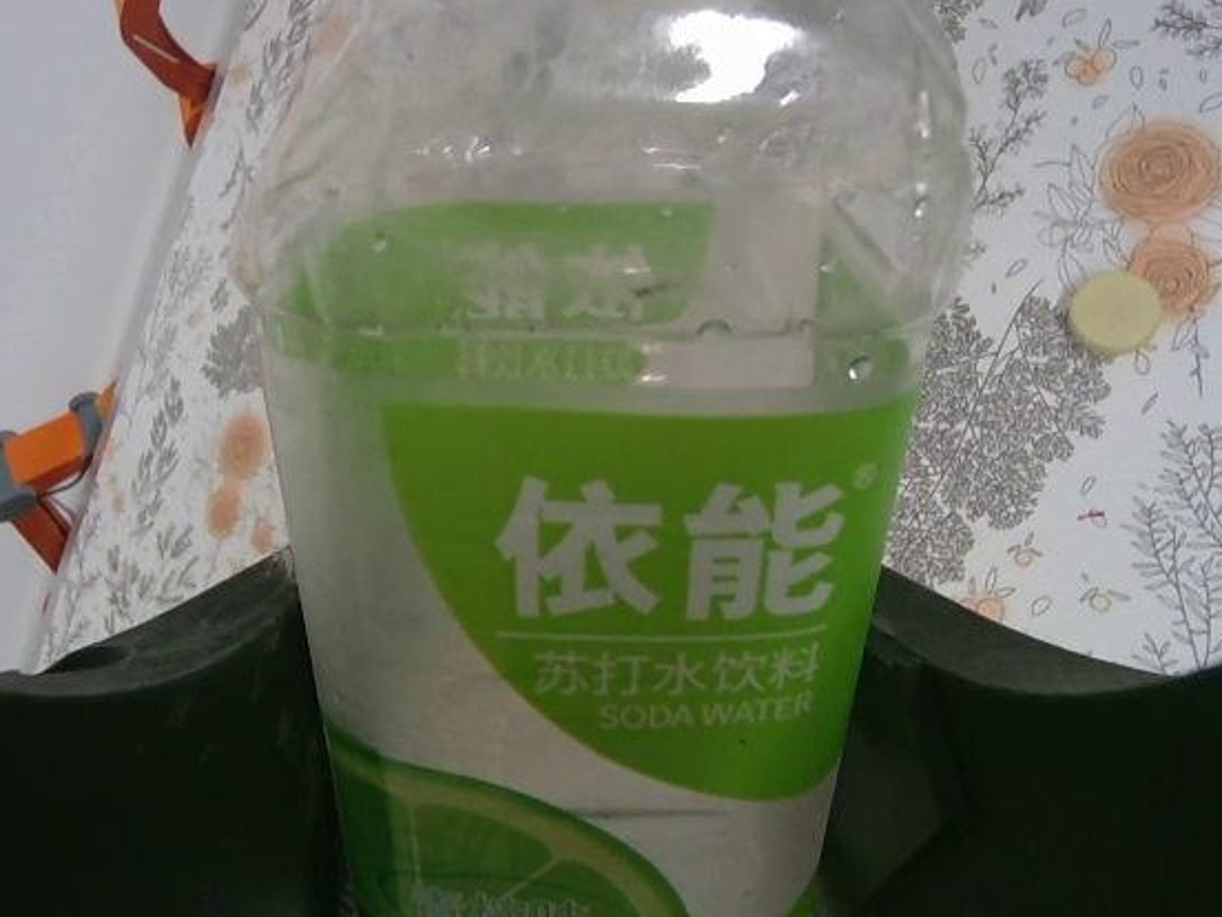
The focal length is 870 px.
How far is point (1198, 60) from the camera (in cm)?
32.7
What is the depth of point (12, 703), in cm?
4.5
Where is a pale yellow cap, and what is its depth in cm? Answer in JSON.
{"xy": [1119, 313], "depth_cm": 31.7}
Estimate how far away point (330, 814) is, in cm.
8.9
